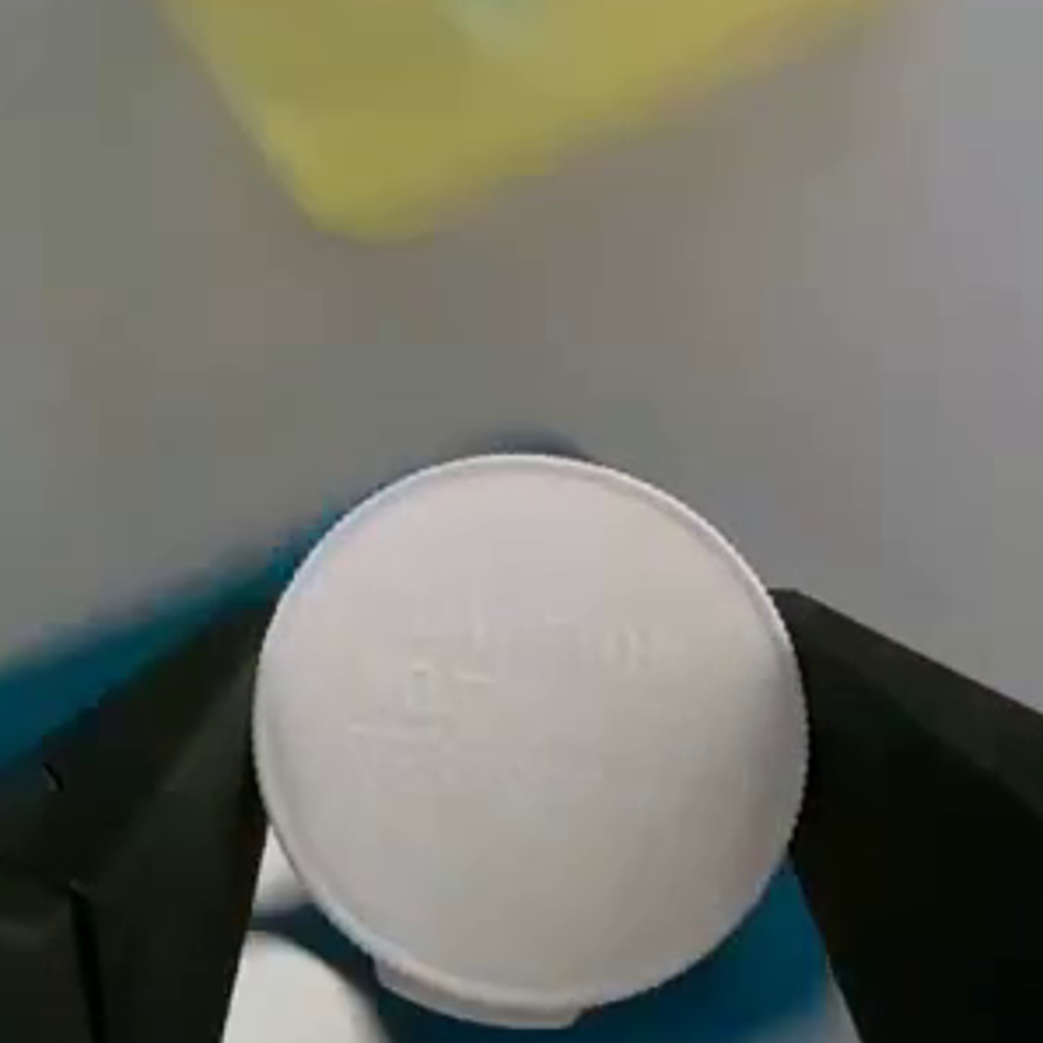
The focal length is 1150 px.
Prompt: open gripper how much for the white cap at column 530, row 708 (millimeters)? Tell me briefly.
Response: 44 mm wide.

